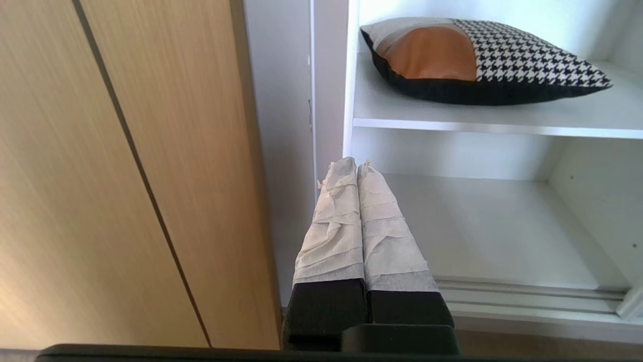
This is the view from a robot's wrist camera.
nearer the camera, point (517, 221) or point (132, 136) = Point (132, 136).
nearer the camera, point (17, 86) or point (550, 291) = Point (17, 86).
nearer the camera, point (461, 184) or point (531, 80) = Point (531, 80).
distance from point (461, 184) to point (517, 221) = 0.23 m.
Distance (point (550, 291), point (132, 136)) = 1.01 m.
